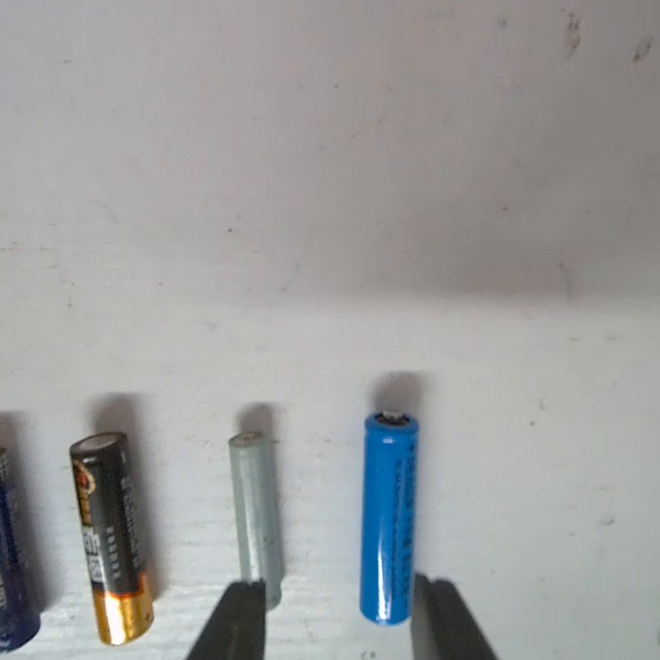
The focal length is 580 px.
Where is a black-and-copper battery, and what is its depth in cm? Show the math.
Position in the image: (123, 602)
Edge pixels: (96, 435), (128, 641)
Apparent size = √((128 - 96)² + (641 - 435)²) = 208 px
Actual size ≈ 5.1 cm
Distance from the camera = focal length × actual size / apparent size = 580 × 5.1 / 208 = 14.2 cm
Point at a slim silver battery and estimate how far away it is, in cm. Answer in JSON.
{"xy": [249, 448], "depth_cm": 14.6}
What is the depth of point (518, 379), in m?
0.153
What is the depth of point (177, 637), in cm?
16.1
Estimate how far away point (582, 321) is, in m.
0.151
